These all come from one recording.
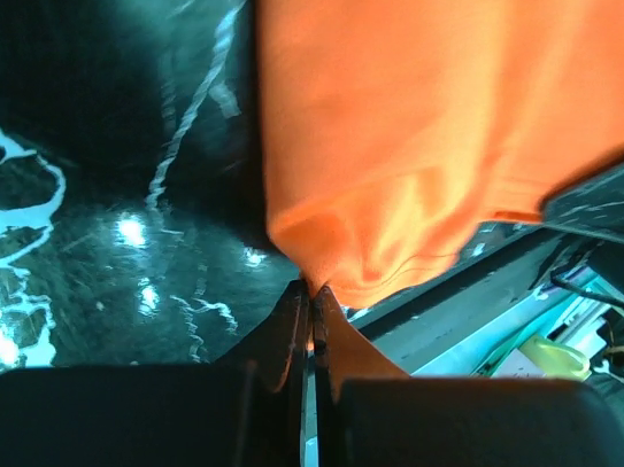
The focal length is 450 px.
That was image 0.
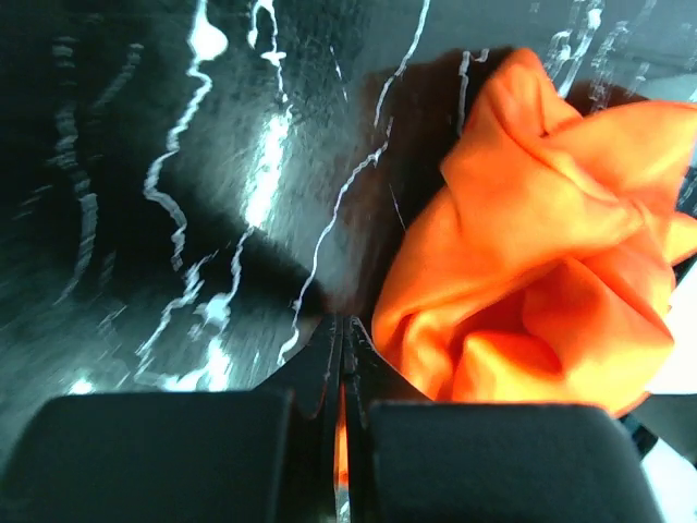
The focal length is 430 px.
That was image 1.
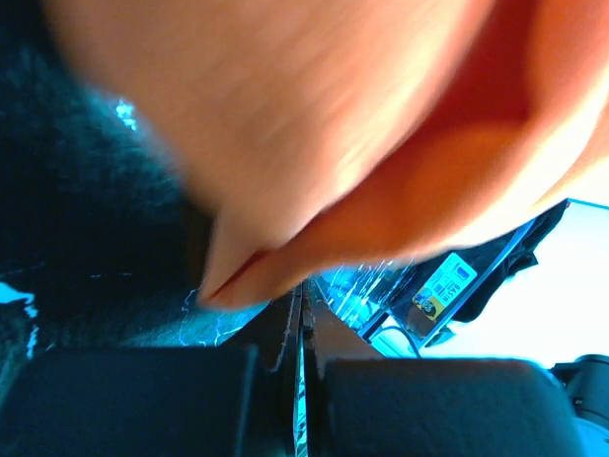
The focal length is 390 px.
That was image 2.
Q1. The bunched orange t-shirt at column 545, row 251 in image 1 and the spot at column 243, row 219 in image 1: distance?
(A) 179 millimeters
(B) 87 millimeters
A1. B

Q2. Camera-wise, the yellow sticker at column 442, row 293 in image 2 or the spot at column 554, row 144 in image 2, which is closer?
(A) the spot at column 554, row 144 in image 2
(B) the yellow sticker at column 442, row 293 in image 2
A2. A

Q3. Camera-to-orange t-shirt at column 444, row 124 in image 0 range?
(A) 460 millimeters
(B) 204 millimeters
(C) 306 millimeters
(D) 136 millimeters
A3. D

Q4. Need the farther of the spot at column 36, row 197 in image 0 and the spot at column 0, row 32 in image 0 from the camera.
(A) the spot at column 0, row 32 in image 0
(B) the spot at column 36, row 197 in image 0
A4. B

